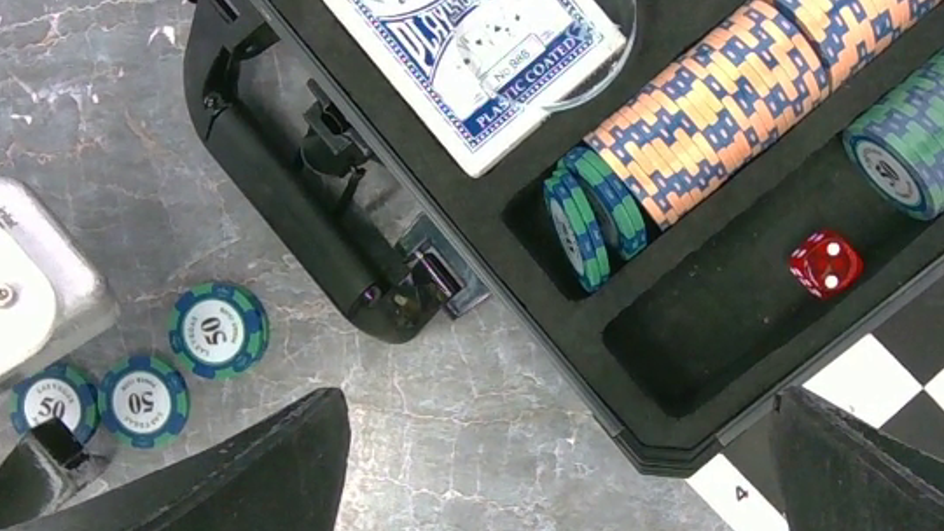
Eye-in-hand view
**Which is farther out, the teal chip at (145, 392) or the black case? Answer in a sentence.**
I'd go with the teal chip.

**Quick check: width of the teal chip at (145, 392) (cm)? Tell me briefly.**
3.9 cm, roughly.

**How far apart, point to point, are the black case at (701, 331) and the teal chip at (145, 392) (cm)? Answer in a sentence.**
I get 23.3 cm.

